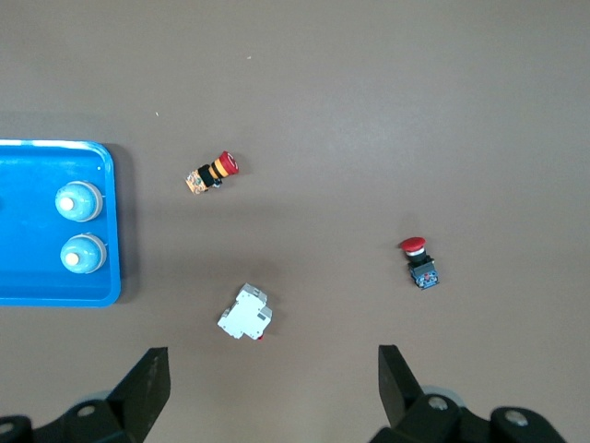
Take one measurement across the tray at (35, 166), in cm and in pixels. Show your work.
True size ~ 26.0 cm
Edge pixels: (60, 141), (60, 305)
Size in the image = 305 - 141 = 164 px
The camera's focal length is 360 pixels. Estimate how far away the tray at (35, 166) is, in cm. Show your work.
Distance from the camera = focal length * true size / size in the image = 360 * 26.0 / 164 = 57.1 cm
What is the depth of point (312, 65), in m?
0.54
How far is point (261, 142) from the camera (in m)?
0.56
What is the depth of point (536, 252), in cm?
58.0
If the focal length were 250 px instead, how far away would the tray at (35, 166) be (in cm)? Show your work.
Distance from the camera = focal length * true size / size in the image = 250 * 26.0 / 164 = 39.6 cm
